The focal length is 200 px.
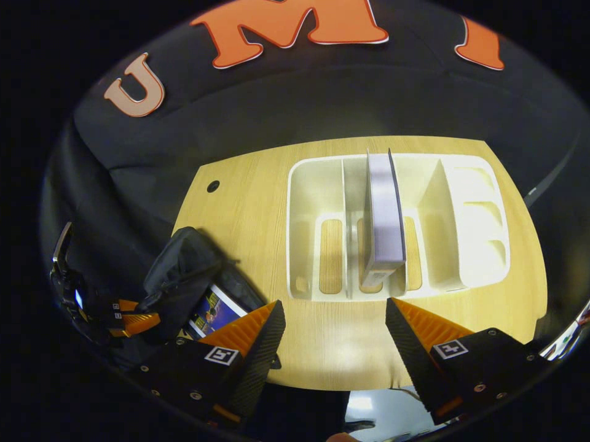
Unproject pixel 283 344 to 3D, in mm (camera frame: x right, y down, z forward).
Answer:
(-37, 290, 343)

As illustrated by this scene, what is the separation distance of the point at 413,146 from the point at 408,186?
0.897 feet

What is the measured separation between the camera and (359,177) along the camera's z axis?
1.064 ft

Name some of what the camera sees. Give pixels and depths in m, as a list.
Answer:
- cream plastic bookshelf (485,184): 0.202 m

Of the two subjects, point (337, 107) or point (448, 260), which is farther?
point (337, 107)

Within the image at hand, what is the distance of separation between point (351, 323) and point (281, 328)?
25.7cm

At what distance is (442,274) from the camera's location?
249mm

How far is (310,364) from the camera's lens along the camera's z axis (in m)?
0.302

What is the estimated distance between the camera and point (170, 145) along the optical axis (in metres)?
0.593

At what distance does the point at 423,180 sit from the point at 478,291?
0.298 m

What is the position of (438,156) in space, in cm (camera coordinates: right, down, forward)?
(22.3, -12.2, 24.2)

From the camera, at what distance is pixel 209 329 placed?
1.211 feet

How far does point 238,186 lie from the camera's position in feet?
2.041

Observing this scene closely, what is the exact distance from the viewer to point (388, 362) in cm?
25.6

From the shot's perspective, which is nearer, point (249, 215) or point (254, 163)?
point (249, 215)

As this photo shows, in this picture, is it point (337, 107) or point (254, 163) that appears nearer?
point (337, 107)

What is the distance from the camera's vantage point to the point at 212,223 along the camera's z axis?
581mm

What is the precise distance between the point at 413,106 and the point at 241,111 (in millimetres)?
463
